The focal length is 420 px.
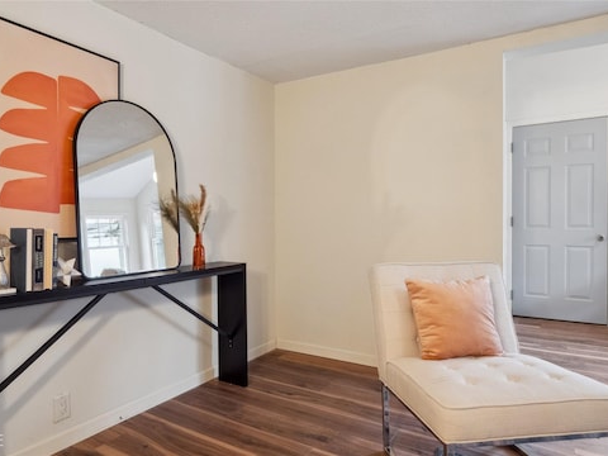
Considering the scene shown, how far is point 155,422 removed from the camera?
220 cm

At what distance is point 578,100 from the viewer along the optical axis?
4299 millimetres

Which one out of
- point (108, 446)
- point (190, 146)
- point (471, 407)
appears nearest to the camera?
point (471, 407)

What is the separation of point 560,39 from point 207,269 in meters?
2.51

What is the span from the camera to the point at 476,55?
282 centimetres

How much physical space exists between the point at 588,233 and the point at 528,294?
827 mm

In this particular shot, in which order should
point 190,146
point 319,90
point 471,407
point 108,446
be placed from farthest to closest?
point 319,90, point 190,146, point 108,446, point 471,407

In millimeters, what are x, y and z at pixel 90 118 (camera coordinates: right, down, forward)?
(-1060, -544, 2017)

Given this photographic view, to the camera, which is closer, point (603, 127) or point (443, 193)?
point (443, 193)

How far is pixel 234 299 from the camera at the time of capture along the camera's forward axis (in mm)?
2728

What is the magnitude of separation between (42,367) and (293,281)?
1976mm

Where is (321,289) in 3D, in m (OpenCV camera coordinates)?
(0.13, 0.49, 3.37)

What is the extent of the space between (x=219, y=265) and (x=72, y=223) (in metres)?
0.89

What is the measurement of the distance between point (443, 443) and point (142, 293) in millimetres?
1700

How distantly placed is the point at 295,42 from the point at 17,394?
2436mm

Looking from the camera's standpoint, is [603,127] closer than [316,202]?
No

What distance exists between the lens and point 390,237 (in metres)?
3.11

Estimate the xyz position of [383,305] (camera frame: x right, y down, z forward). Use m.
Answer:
(0.38, 0.37, 2.03)

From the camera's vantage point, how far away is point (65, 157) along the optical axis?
6.37 ft

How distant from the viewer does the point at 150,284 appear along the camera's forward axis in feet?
6.67

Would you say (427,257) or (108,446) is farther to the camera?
(427,257)

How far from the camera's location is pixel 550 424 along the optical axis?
1481 mm

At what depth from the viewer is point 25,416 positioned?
1789mm
